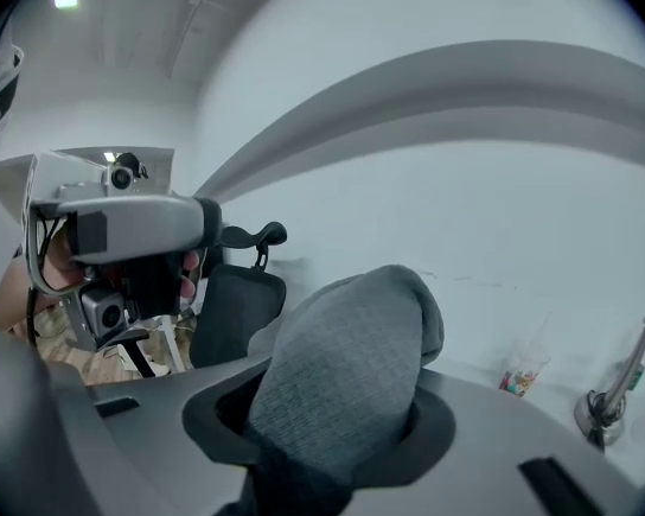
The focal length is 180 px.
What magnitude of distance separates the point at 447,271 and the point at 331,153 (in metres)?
0.534

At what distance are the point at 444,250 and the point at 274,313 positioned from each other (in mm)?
499

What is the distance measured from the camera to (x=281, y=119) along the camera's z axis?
1.750ft

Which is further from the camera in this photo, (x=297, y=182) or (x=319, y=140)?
(x=297, y=182)

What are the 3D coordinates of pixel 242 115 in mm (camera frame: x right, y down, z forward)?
(-388, -702, 714)

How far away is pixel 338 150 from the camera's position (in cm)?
57.9

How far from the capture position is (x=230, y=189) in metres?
1.226

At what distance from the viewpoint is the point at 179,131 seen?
1588 mm

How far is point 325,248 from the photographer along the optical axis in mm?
671

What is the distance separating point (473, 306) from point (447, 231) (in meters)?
0.198

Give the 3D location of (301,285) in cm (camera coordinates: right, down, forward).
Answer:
(-9.3, 12.1, 78.5)

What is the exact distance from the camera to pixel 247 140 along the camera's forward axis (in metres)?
0.688

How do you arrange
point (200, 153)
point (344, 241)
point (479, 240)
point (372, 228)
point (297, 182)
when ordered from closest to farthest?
point (479, 240) < point (372, 228) < point (344, 241) < point (297, 182) < point (200, 153)

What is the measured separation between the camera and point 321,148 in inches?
24.60

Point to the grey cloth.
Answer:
[349,362]

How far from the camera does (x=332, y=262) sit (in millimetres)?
653

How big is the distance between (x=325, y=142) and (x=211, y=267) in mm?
1153

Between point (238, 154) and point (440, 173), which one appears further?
point (238, 154)
